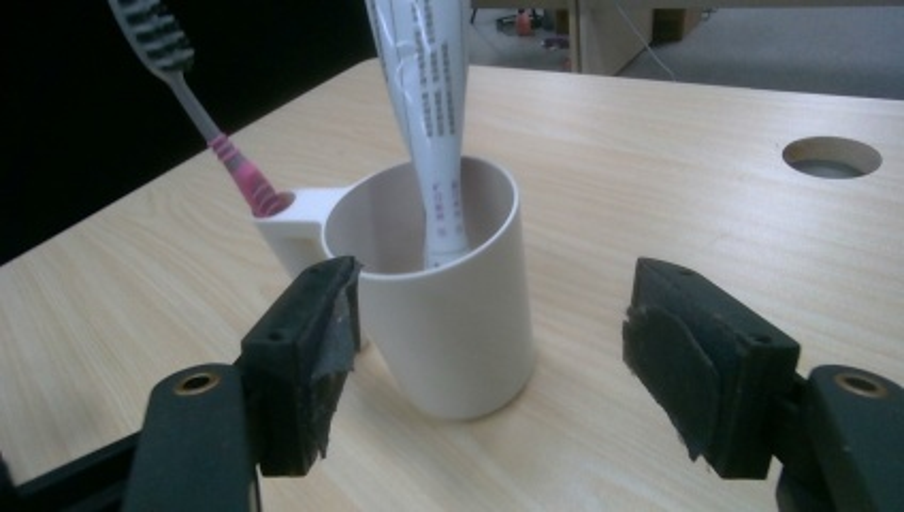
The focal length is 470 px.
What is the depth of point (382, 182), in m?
0.200
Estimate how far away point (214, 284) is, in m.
0.332
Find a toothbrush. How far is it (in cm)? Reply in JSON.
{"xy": [148, 26], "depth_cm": 15.3}
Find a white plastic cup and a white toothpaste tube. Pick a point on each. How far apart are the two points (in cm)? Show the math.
White plastic cup: pixel (446, 314), depth ≈ 16.3 cm
White toothpaste tube: pixel (418, 26), depth ≈ 15.2 cm
Gap in the image plane ≈ 9.7 cm
Depth gap = 16.3 - 15.2 = 1.1 cm
Straight-line distance = sqrt(gap in the image plane^2 + depth gap^2) = sqrt(9.7^2 + 1.1^2) = 9.8 cm
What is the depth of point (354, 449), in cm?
21.6
